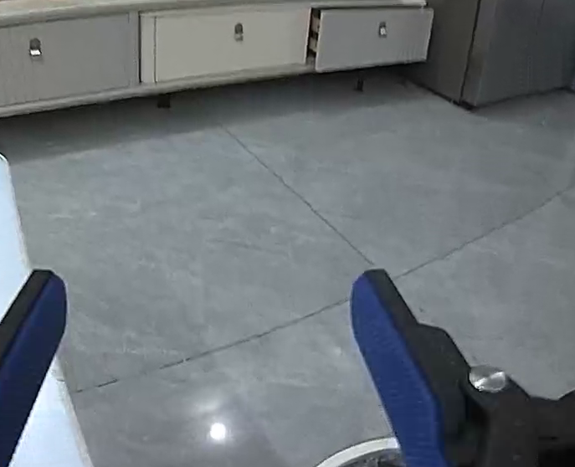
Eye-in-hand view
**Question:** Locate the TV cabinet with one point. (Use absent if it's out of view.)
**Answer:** <174, 45>

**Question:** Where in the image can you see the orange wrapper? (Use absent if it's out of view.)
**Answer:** absent

